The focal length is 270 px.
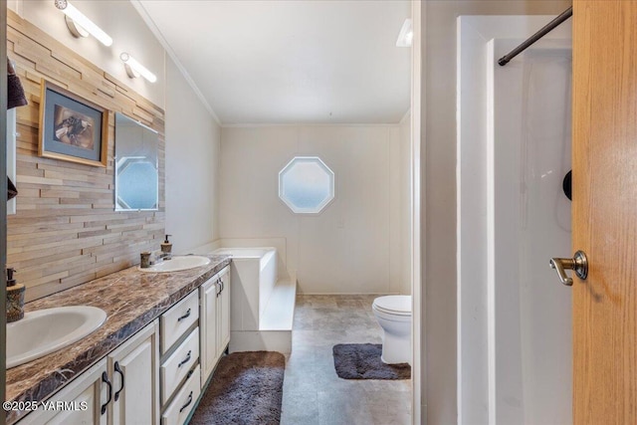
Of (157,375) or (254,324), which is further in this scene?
(254,324)

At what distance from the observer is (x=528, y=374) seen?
1100 mm

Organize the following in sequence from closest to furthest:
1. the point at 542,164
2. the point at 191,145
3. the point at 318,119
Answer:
1. the point at 542,164
2. the point at 191,145
3. the point at 318,119

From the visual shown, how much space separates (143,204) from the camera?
195 cm

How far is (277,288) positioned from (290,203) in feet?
3.96

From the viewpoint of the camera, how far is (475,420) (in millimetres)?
1142

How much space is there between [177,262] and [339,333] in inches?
65.5

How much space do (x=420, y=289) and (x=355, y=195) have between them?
2815 mm

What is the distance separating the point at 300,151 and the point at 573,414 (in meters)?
3.66

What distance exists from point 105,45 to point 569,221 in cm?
247

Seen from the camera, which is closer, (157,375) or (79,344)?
(79,344)

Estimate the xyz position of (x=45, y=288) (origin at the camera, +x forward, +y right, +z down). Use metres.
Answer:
(1.21, -1.20, 0.33)

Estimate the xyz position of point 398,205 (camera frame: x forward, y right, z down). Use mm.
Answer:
(3936, 1148, -100)

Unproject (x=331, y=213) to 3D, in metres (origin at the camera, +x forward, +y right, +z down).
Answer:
(3.96, 0.19, 0.01)

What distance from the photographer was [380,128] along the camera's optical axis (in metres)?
3.95

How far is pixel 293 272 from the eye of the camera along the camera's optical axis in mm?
3936

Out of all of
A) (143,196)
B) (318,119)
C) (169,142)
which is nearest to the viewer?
(143,196)

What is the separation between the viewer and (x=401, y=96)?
10.3 ft

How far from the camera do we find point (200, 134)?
10.3 feet

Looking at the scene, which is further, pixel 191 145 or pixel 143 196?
pixel 191 145

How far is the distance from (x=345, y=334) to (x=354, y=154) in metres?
2.40

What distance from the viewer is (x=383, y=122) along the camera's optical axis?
389cm

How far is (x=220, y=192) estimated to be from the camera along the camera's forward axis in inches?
154
